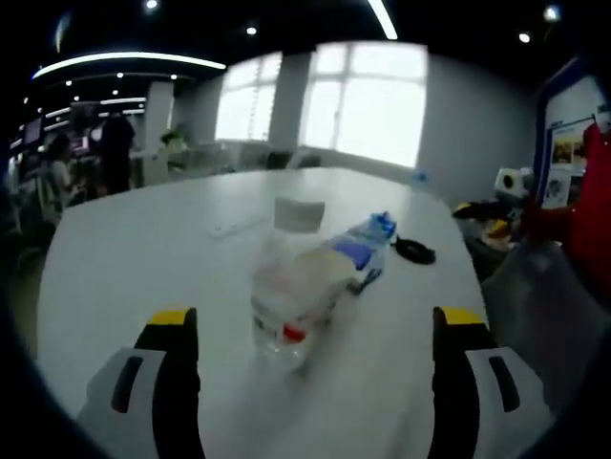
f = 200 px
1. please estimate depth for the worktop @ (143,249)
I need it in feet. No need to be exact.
I'd estimate 1 ft.
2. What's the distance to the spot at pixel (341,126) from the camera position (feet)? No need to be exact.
It's roughly 8 ft from the lens.
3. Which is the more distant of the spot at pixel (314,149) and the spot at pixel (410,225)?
Farther: the spot at pixel (314,149)
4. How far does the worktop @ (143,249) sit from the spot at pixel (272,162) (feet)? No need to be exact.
Around 8 ft, point to point.
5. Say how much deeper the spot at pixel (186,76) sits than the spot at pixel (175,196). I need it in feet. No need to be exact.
9 ft behind.
